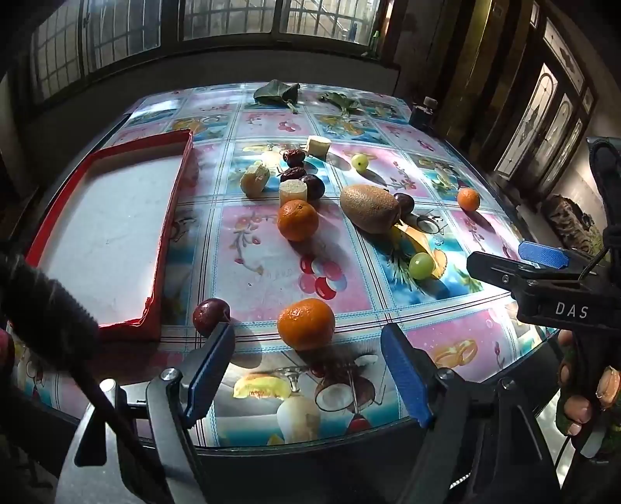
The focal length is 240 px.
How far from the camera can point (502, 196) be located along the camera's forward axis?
13.76 inches

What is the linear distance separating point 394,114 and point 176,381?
2.250 ft

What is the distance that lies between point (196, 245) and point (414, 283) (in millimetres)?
202

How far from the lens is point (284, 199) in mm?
221

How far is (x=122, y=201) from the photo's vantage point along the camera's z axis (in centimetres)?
21.9

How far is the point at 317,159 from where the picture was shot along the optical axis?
12.18 inches

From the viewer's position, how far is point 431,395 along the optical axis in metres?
0.06

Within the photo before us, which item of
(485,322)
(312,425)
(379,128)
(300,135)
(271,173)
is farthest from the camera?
(379,128)

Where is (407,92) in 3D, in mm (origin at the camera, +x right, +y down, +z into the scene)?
(656, -1116, 1181)

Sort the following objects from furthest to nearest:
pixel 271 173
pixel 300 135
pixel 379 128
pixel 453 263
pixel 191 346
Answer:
pixel 379 128 > pixel 300 135 > pixel 271 173 > pixel 453 263 > pixel 191 346

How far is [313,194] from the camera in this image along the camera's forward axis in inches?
9.57

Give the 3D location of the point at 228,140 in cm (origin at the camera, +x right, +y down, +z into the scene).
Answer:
(-12.2, -18.9, 32.1)

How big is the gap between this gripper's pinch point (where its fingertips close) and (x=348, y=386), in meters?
0.06

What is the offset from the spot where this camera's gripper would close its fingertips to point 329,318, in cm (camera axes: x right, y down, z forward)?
(1.3, -0.1, 1.1)

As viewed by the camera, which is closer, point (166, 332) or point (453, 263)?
point (166, 332)

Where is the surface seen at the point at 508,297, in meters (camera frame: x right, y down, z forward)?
(0.236, 0.042, 0.206)

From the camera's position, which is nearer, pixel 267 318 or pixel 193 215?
pixel 267 318

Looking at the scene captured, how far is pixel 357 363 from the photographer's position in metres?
0.15

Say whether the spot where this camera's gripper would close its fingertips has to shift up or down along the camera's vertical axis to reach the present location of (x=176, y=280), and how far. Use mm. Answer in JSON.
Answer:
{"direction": "up", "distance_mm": 20}

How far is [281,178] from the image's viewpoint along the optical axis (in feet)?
0.83

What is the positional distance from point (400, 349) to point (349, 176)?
251 millimetres

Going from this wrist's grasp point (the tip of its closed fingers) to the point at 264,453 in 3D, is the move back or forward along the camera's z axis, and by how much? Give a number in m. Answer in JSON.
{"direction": "back", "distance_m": 0.022}

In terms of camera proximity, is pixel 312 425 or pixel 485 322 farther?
pixel 485 322

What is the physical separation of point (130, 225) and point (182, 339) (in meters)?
0.14

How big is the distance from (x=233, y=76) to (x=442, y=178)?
49.35 inches

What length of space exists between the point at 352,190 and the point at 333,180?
7.0cm

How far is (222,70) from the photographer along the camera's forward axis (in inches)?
36.47
